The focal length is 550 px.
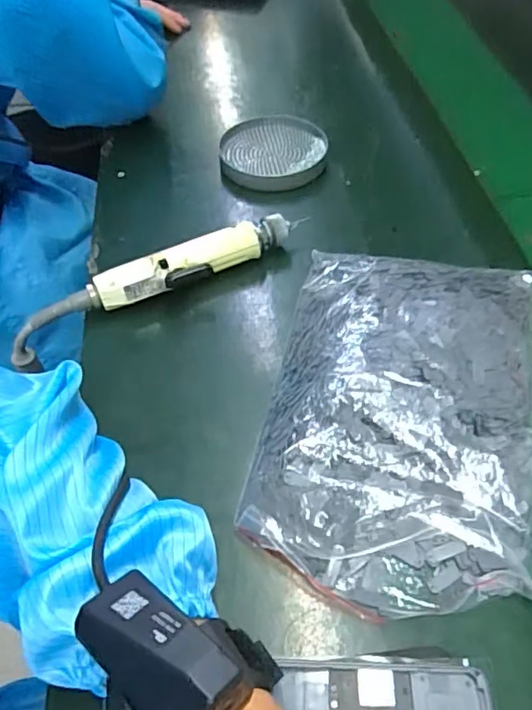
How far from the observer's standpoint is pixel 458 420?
0.36 m

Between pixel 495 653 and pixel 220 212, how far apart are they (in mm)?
446

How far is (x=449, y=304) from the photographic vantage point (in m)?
0.42

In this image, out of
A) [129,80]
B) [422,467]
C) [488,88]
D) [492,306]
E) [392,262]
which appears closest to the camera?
[422,467]

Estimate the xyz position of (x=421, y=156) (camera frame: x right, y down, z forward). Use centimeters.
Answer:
(17.3, -22.0, 60.8)

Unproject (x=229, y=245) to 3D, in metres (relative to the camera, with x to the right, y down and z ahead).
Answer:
(-0.031, -0.095, 0.478)

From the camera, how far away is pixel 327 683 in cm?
27.6

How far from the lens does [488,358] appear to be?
15.35 inches

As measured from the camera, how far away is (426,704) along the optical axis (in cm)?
26.7

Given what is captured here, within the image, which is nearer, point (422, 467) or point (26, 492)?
point (26, 492)

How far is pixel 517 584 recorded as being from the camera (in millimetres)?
314

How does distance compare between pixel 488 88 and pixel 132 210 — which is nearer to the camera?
pixel 132 210

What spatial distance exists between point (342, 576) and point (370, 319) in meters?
0.18

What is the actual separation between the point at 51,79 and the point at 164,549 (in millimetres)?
445

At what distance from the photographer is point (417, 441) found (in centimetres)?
35.7

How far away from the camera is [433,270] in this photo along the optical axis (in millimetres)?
455

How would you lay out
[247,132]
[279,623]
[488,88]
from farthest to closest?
1. [488,88]
2. [247,132]
3. [279,623]

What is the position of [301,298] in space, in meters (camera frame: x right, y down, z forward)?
(0.031, -0.047, 0.462)

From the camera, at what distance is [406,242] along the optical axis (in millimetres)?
537

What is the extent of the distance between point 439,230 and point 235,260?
0.20 meters

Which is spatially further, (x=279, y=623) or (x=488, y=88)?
(x=488, y=88)

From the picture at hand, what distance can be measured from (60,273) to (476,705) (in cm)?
66.6

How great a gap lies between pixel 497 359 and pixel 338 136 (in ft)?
1.19
